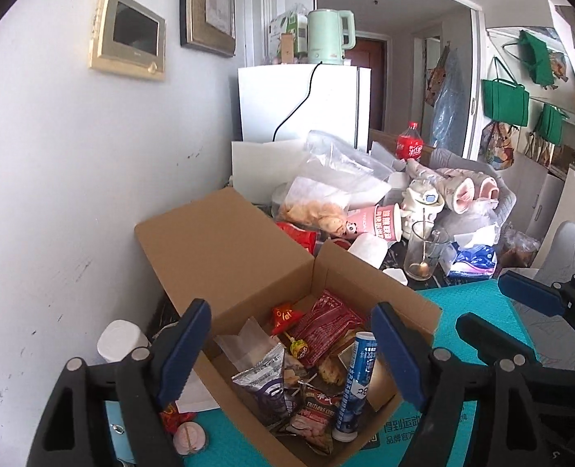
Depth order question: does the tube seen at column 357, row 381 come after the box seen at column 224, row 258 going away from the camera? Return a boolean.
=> False
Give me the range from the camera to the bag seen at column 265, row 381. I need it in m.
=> 0.230 metres or so.
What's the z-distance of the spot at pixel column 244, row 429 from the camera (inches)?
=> 6.9 inches.
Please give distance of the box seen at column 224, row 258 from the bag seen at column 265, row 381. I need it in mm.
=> Roughly 208 millimetres in a straight line.
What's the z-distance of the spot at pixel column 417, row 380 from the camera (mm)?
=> I'd estimate 61 millimetres.
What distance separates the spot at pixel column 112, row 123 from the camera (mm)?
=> Around 311 millimetres.
